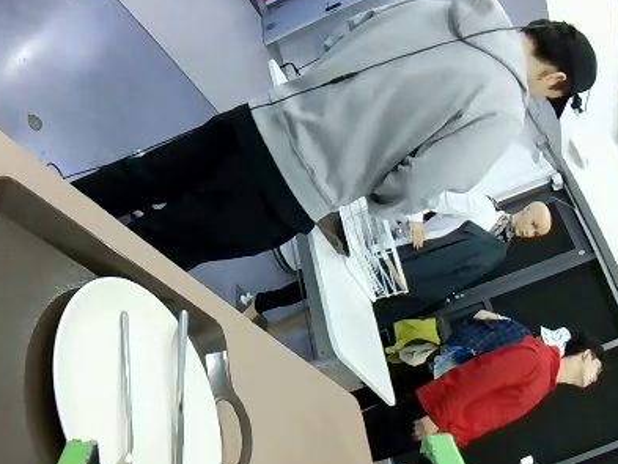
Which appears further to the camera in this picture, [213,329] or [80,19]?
[80,19]

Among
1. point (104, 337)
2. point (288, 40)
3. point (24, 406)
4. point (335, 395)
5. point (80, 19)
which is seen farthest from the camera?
point (288, 40)

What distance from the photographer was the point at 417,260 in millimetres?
2502

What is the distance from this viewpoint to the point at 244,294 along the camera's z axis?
2.825m

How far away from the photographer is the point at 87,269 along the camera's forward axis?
52.8 cm

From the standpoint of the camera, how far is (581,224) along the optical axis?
4.101 m

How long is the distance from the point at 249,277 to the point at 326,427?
6.487 feet

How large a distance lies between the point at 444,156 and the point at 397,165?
0.335ft

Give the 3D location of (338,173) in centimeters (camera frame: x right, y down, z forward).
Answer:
(6.3, -12.1, 118.3)

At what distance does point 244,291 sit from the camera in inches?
111.61

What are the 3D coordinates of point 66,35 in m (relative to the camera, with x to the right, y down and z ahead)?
(-0.975, -0.836, 2.126)

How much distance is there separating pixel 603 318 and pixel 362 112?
355.7 centimetres

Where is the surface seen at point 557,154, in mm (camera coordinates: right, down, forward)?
(1829, -594, 3932)

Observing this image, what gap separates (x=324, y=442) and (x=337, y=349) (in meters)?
0.459

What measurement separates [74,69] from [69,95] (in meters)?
0.165

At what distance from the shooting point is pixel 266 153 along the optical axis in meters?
1.190

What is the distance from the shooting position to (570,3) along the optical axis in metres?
2.964

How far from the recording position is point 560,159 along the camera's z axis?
3933 mm

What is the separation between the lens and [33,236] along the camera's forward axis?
0.471 m

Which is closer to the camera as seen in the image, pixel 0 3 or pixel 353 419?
pixel 353 419

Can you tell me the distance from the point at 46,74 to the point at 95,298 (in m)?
1.697

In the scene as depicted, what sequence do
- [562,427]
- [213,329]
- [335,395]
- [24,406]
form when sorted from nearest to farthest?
1. [24,406]
2. [213,329]
3. [335,395]
4. [562,427]

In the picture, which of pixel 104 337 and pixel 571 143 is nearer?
pixel 104 337
